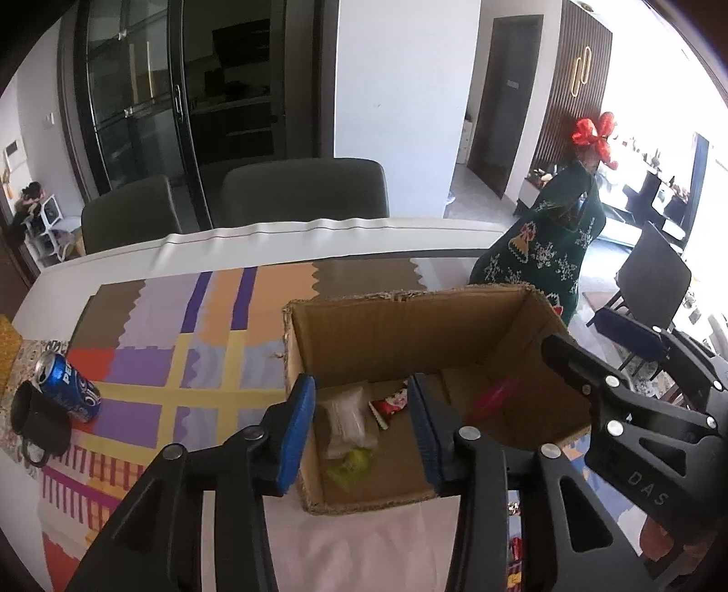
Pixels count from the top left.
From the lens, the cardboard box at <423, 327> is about 0.25 meters away.
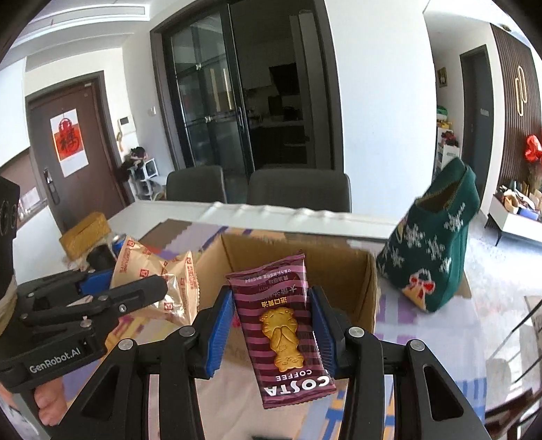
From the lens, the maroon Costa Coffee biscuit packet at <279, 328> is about 0.10 meters away.
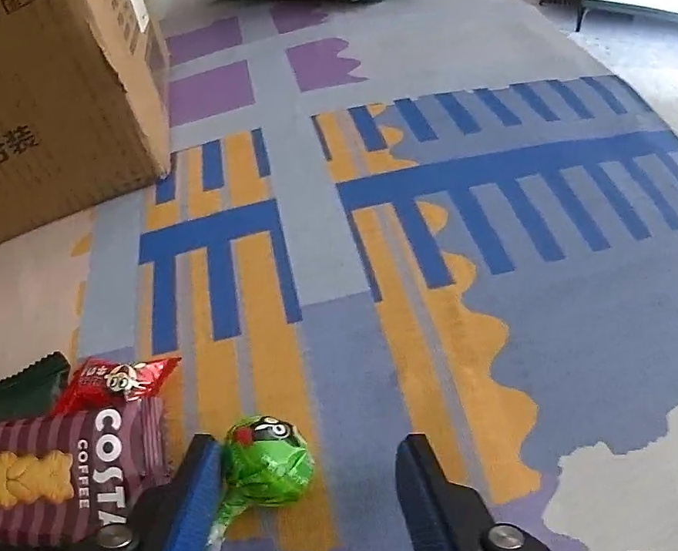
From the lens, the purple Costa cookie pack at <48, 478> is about 0.11 meters away.
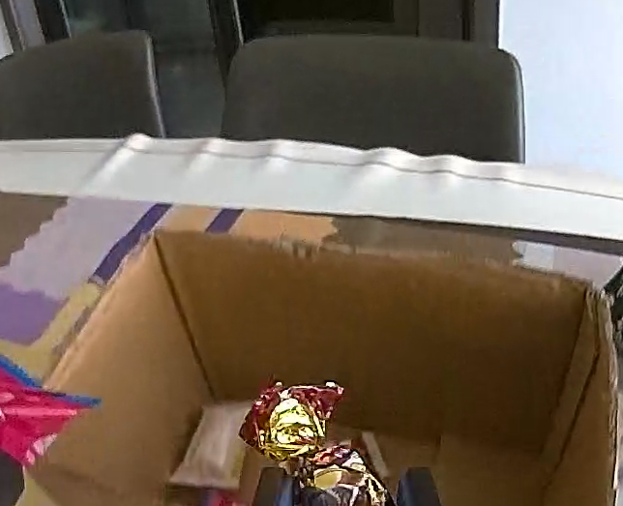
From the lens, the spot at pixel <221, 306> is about 0.33 meters away.
